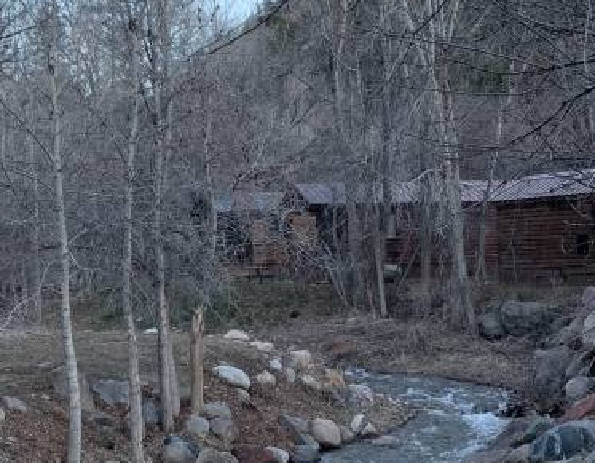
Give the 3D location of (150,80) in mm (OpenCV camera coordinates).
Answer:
(-1634, -1677, 11791)

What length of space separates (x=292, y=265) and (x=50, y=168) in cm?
1399

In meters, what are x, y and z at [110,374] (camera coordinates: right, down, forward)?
(-2.44, 1.86, 13.81)

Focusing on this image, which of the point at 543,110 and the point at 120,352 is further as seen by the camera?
the point at 120,352

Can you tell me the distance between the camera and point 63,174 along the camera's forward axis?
35.2 ft

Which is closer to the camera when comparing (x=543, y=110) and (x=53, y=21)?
(x=543, y=110)

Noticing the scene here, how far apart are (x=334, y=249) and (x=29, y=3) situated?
1917 centimetres

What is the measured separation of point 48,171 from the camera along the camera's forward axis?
11.0m

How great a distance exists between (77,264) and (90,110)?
172cm

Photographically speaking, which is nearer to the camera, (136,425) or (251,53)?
(136,425)

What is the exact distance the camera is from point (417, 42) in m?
4.72

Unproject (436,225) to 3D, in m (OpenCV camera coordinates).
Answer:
(2.97, -0.12, 22.74)

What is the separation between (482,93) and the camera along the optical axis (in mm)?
4183

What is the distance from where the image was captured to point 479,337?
23.9 metres

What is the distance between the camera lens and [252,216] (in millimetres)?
20232

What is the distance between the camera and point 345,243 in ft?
100

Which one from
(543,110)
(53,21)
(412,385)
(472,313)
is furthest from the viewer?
(472,313)

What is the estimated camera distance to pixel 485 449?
13481mm

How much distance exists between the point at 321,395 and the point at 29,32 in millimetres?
7774

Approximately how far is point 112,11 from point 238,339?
26.8ft

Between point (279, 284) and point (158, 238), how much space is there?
18654 millimetres

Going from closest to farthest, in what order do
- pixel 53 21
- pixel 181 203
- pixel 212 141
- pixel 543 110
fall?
1. pixel 543 110
2. pixel 53 21
3. pixel 181 203
4. pixel 212 141

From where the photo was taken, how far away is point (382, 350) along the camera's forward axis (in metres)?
23.1
